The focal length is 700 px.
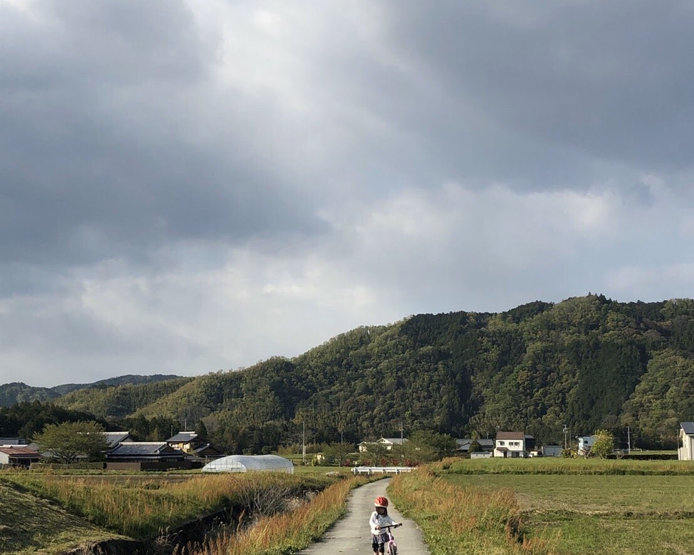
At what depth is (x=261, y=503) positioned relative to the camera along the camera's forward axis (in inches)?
1478

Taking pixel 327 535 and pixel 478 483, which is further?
pixel 478 483

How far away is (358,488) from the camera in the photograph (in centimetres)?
5716

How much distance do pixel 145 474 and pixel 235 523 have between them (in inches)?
1564

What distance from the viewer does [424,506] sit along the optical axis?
95.9ft

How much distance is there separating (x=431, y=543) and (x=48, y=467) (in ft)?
214

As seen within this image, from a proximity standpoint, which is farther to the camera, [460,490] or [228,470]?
[228,470]

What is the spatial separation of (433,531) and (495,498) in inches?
276

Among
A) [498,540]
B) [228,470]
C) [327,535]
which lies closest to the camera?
[498,540]

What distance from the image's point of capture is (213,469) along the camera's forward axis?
74250 mm

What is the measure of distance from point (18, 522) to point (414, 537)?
11489 millimetres

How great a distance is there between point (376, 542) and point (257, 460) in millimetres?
62587

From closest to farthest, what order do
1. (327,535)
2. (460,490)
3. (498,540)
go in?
1. (498,540)
2. (327,535)
3. (460,490)

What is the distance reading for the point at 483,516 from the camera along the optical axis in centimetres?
2211

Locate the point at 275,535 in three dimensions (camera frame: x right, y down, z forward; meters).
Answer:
(-2.09, 7.59, 20.61)

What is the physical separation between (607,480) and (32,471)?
52079 millimetres

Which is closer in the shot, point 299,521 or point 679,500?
point 299,521

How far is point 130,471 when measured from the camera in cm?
7650

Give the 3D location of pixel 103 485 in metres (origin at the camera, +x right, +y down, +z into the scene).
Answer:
(-9.89, 8.42, 28.38)

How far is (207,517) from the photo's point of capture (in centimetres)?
3016

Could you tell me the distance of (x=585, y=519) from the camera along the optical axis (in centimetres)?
2934

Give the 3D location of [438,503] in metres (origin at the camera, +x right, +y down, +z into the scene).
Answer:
(3.64, 8.96, 27.78)

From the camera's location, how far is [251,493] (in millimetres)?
38344
